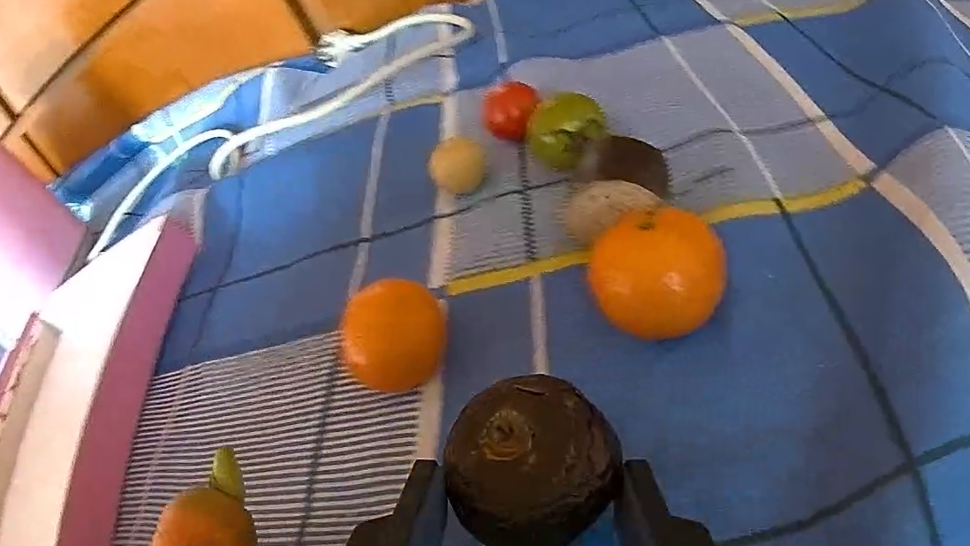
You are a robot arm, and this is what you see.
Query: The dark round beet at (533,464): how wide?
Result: My estimate is 4 centimetres.
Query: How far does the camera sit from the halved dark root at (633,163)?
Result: Depth: 17 centimetres.
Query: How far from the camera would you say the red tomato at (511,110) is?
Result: 24 centimetres.
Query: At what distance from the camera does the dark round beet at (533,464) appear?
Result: Maybe 11 centimetres.
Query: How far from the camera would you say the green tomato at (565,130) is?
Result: Maybe 20 centimetres.
